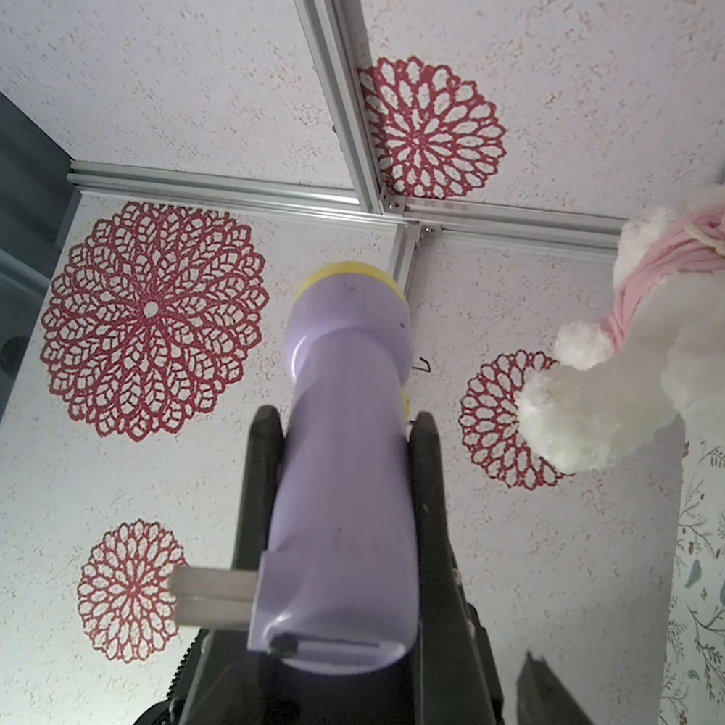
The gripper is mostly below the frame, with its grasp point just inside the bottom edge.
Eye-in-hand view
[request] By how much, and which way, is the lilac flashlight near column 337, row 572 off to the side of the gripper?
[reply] From here, 1.0 centimeters left.
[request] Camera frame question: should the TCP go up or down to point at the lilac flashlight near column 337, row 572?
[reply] Up, as the camera sees it.
